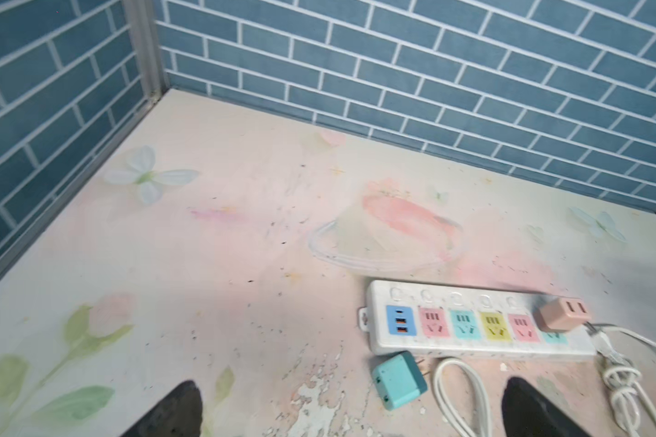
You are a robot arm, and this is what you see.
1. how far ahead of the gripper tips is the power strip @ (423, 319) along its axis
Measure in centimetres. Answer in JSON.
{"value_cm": 21.2}
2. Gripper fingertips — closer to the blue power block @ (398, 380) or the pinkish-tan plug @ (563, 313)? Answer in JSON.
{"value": "blue power block"}
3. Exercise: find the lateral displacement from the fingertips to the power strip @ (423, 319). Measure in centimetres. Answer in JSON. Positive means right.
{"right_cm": 8.8}
